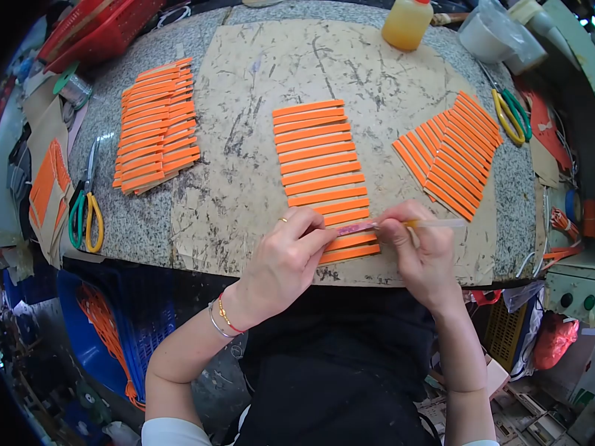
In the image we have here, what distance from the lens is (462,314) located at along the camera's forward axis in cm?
19.7

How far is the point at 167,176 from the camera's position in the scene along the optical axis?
0.273 metres

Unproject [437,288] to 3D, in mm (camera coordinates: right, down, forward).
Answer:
(129, 61, 179)

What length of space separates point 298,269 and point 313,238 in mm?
34

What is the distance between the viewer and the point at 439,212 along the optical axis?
257 mm

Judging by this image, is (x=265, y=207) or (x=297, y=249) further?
(x=265, y=207)

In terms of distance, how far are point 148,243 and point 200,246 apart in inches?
3.66

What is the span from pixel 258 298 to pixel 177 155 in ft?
0.704

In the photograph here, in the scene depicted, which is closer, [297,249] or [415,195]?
[297,249]

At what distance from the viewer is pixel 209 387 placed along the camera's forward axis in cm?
94.3

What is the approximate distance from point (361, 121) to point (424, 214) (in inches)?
6.15

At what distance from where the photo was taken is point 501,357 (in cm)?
66.9

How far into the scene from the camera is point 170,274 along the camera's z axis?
36.39 inches

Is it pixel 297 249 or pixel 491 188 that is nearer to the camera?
pixel 297 249

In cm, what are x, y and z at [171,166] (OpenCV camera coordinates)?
(-17.0, -7.6, 26.9)

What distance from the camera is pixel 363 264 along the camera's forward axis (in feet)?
0.866

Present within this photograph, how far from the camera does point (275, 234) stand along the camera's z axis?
202 millimetres

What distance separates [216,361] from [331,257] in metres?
1.066

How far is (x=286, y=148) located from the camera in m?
0.272

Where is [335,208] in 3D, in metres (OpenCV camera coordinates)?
(0.044, -0.017, 0.264)

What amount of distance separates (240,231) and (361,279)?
158mm
